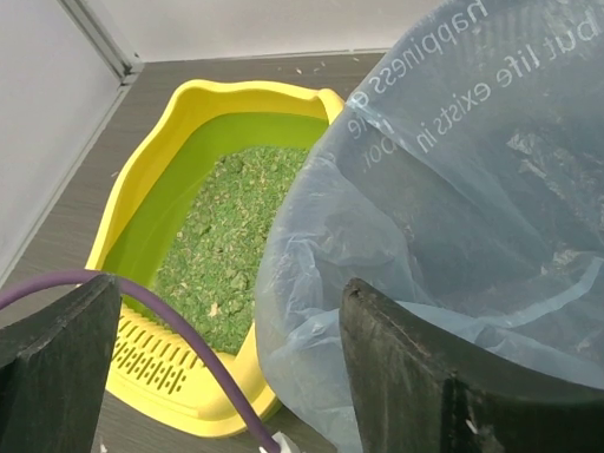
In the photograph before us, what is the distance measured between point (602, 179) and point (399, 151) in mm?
111

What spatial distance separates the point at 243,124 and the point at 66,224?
340 mm

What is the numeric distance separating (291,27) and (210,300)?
1.449 ft

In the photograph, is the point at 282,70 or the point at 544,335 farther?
the point at 282,70

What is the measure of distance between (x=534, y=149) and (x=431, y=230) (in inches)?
2.93

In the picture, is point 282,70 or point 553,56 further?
point 282,70

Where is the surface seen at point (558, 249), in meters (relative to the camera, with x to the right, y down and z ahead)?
(0.140, 0.013, 0.301)

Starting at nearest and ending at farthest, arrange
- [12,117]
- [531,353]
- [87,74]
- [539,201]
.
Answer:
1. [531,353]
2. [539,201]
3. [12,117]
4. [87,74]

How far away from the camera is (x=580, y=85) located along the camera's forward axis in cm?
28.0

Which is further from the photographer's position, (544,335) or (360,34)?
(360,34)

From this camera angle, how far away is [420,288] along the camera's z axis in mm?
256

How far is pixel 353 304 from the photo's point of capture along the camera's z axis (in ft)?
0.45

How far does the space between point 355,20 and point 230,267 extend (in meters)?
0.40

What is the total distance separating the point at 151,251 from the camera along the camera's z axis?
24.22 inches

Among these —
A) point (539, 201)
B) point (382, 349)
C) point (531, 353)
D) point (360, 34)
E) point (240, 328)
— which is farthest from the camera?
point (360, 34)

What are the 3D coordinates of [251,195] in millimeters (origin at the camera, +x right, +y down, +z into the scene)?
(-63, -38, 622)

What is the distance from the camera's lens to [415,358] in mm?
91

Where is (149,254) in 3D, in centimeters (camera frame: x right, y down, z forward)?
(-18.9, 3.4, 61.3)

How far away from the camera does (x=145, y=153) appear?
558 mm

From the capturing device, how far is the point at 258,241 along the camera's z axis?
0.58 metres

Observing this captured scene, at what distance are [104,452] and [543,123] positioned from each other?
50.7cm

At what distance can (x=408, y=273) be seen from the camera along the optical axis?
24.6cm

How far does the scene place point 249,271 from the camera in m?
0.56
